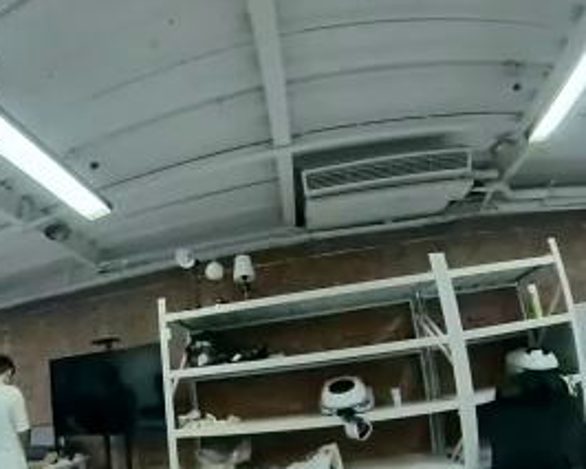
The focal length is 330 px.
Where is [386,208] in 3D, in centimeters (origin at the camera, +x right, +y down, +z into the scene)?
(75.4, -22.4, 283.5)

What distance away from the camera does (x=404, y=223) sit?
3015 mm

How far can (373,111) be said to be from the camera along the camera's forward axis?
2325mm

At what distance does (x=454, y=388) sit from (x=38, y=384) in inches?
156.75

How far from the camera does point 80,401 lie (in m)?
2.055

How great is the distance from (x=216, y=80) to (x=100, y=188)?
1.221m

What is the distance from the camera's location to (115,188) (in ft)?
7.601

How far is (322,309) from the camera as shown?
2645mm

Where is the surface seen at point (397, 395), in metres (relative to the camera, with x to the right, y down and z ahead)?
(0.751, 1.026, 2.094)

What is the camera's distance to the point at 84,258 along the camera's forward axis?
2.781 m

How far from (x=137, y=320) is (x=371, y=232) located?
2.308 metres

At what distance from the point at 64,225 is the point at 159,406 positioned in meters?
1.529

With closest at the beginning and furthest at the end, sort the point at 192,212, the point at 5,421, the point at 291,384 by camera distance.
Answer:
the point at 5,421
the point at 291,384
the point at 192,212

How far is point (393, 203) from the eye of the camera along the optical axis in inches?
109.94

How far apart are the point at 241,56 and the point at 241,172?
3.233 feet

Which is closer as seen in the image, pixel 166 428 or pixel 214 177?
pixel 166 428

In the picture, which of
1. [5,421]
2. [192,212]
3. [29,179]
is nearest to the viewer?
[5,421]

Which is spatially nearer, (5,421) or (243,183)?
(5,421)

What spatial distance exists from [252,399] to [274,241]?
1390mm

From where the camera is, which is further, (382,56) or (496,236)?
(496,236)

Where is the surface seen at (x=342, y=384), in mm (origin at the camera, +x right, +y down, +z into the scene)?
(372, 982, 2134)

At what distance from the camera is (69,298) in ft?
9.708

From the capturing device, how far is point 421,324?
2.654 meters
